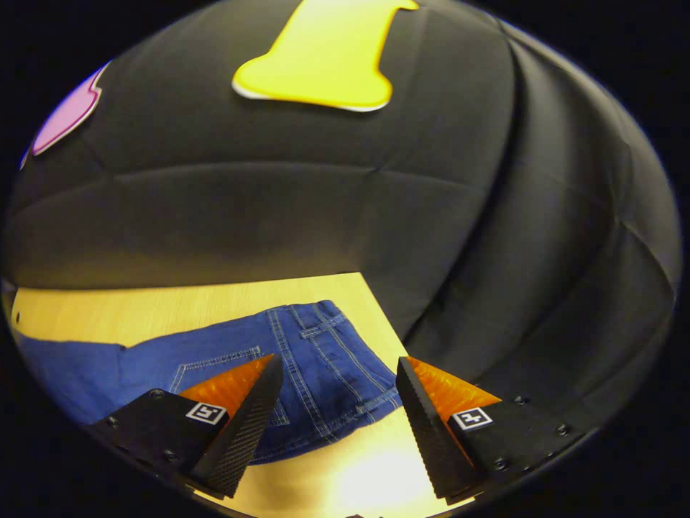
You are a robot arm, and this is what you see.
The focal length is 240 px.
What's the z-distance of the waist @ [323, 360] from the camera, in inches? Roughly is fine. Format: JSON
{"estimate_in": 9}
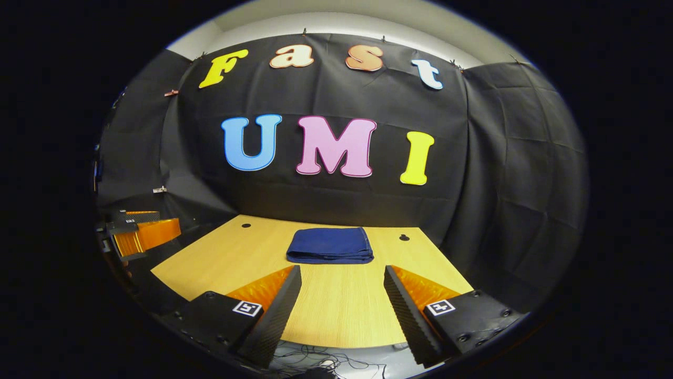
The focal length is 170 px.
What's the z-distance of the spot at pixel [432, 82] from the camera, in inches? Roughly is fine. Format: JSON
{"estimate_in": 24}
